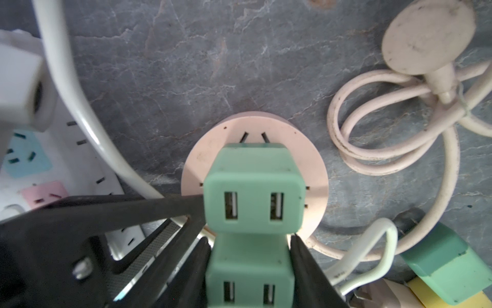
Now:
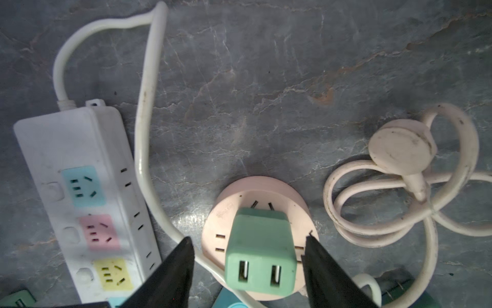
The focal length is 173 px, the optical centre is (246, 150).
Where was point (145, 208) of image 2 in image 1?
[111, 172]
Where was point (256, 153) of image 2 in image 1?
[243, 87]
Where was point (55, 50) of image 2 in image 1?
out of view
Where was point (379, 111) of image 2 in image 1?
[393, 12]
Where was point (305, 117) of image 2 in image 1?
[301, 30]
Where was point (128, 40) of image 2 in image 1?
out of view
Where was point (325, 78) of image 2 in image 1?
out of view
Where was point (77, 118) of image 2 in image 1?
out of view
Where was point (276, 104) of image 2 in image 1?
[262, 16]
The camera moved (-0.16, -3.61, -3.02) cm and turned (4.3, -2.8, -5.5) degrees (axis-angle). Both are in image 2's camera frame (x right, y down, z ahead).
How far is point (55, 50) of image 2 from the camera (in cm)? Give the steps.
Same point in image 1: out of view, so can't triangulate
Depth: about 16.2 cm
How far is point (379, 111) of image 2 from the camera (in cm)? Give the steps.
Same point in image 1: (393, 12)
Lens distortion: small, but non-square pixels can throw off triangulation
Depth: about 14.5 cm
